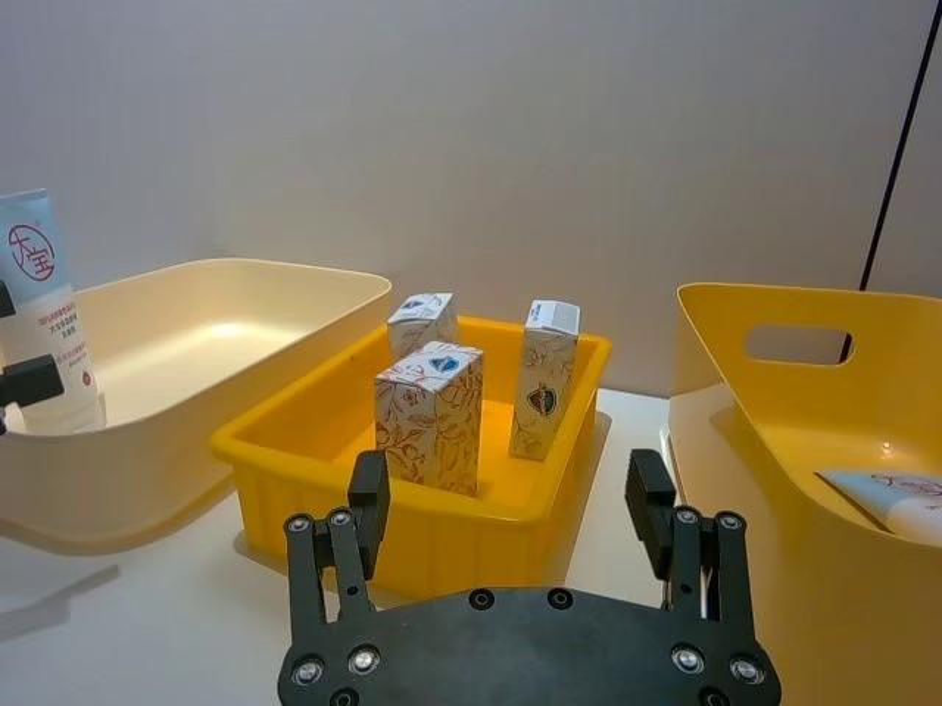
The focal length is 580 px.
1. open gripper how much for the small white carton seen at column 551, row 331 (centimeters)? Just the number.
3
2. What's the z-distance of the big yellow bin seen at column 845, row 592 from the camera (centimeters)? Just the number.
18
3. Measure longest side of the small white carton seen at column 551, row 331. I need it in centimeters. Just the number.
11
